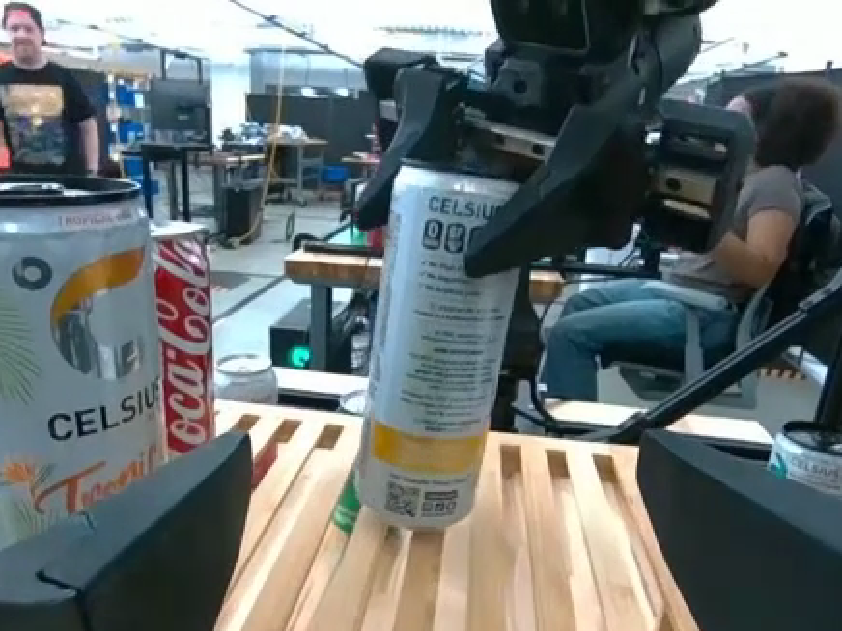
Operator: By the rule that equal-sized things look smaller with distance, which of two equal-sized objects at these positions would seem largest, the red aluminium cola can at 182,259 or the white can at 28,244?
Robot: the white can
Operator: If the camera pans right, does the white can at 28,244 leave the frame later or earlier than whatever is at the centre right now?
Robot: earlier
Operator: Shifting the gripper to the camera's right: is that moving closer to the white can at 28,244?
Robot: no
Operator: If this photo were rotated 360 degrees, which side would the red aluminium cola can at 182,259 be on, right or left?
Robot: left
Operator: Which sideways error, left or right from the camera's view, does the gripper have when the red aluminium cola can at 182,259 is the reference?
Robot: right
